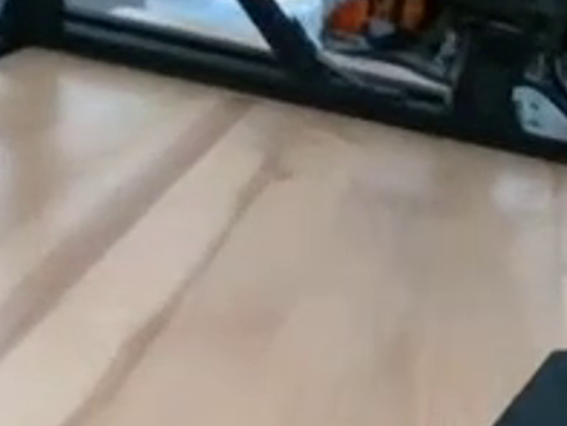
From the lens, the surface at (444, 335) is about 455 millimeters away.
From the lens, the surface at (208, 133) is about 672 millimeters away.
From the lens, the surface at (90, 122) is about 662 millimeters away.
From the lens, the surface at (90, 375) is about 396 millimeters away.
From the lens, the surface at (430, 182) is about 645 millimeters away.
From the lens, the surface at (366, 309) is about 471 millimeters away.
